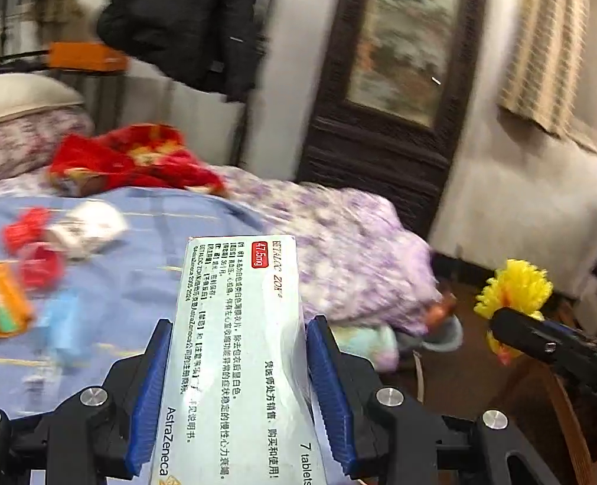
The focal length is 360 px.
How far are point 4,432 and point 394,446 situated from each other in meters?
0.084

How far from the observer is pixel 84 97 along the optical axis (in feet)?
4.837

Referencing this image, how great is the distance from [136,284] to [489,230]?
5.606 ft

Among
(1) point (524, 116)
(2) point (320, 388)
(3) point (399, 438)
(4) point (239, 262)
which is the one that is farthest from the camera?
(1) point (524, 116)

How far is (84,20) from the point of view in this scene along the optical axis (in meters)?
1.410

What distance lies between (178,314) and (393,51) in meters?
1.355

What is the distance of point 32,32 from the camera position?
136.3 centimetres

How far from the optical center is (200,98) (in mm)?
1446

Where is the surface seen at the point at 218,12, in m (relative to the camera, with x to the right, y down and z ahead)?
(-0.232, -0.736, 0.974)

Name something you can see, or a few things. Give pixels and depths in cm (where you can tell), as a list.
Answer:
- black padded coat [183, 0]: 76.3 cm
- orange snack wrapper [3, 307]: 23.9 cm
- red patterned blanket [136, 160]
- lilac floral quilt [337, 248]: 83.4 cm
- pale blue face mask [65, 325]: 24.0 cm
- white crumpled paper cup [89, 228]: 36.7 cm

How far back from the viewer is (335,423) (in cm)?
8.1

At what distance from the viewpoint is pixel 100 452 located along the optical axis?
2.28 inches

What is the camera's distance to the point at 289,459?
0.279 ft

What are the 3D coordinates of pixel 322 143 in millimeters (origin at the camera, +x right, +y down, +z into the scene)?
(96, -368, 1328)

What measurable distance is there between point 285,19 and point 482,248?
1.412m

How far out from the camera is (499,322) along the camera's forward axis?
167 mm

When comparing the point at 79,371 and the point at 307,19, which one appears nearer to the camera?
the point at 79,371

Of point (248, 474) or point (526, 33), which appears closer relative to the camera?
point (248, 474)
